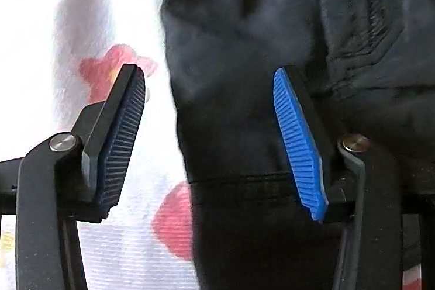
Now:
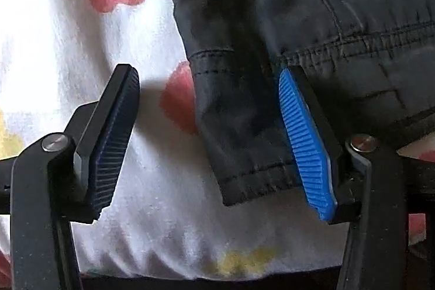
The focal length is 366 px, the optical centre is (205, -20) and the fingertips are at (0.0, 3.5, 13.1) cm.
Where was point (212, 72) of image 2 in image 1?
[210, 205]
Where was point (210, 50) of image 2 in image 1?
[210, 179]
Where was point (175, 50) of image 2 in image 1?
[174, 169]
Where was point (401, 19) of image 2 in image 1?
[420, 140]
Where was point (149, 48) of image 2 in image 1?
[147, 163]
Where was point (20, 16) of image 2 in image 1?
[20, 105]
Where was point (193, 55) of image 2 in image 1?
[191, 182]
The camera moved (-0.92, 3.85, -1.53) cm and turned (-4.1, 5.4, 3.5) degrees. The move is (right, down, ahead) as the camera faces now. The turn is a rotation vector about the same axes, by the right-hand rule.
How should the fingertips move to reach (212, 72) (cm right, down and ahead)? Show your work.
Same point in image 1: (210, 205)
Lens distortion: too large to triangulate
Estimated depth ~ 13.8 cm
Right of the camera = (x - centre x) * depth / focal length = (212 - 205) * 13.8 / 366 = 0.3 cm
Down from the camera = (y - centre y) * depth / focal length = (72 - (-20)) * 13.8 / 366 = 3.5 cm
From the fingertips = (right, down, depth) - fingertips = (0.3, 3.5, 13.8) - (0.0, 3.5, 13.1) = (0.3, 0.0, 0.7) cm
Between the fingers? maybe
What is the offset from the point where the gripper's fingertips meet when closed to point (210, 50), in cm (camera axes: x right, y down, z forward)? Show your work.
Same point in image 1: (210, 179)
Lens distortion: too large to triangulate
Estimated depth ~ 14.4 cm
Right of the camera = (x - centre x) * depth / focal length = (210 - 205) * 14.4 / 366 = 0.2 cm
Down from the camera = (y - centre y) * depth / focal length = (50 - (-20)) * 14.4 / 366 = 2.8 cm
From the fingertips = (right, down, depth) - fingertips = (0.2, 2.8, 14.4) - (0.0, 3.5, 13.1) = (0.2, -0.7, 1.3) cm
Between the fingers? maybe
